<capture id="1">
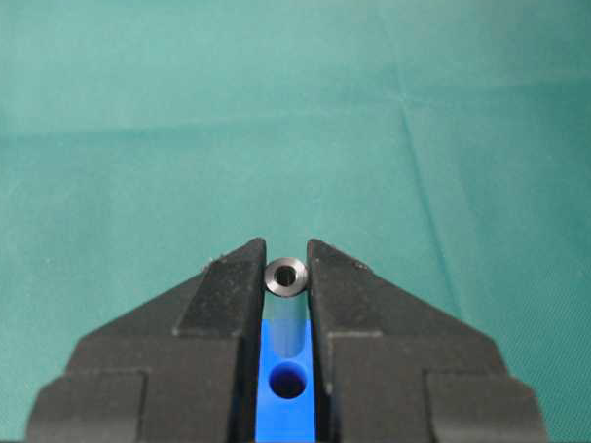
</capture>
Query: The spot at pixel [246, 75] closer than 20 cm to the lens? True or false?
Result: False
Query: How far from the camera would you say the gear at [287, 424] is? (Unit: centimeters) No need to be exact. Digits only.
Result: 22
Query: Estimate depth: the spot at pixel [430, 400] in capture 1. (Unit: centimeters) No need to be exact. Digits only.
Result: 8
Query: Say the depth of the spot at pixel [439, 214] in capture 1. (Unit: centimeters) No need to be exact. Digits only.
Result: 32
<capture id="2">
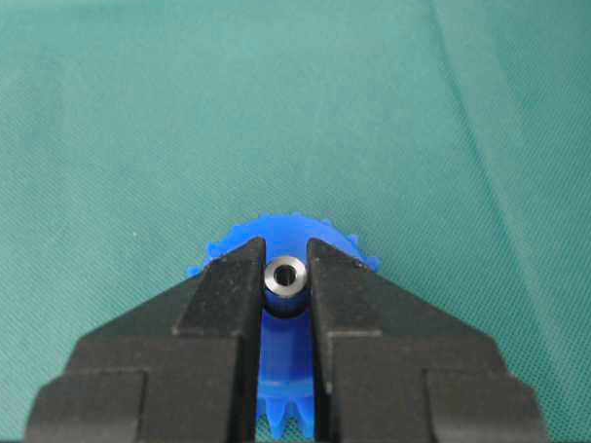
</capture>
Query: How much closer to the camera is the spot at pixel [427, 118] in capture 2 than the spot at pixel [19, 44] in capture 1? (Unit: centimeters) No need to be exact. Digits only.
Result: 12
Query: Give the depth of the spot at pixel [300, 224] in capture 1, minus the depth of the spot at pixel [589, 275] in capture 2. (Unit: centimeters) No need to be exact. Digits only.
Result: 9
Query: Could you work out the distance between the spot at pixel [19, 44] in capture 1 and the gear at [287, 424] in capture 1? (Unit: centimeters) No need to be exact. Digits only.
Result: 28
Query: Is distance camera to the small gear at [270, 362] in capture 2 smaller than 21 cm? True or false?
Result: True
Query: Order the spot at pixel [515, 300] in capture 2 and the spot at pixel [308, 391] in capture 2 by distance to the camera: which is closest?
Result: spot at pixel [308, 391] in capture 2
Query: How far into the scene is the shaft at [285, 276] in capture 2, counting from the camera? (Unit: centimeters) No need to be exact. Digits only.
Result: 15
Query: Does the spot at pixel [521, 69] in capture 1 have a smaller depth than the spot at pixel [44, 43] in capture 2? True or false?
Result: False
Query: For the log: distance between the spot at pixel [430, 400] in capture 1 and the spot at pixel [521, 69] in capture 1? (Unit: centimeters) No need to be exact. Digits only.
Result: 33
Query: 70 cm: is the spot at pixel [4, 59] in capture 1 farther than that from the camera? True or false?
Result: False
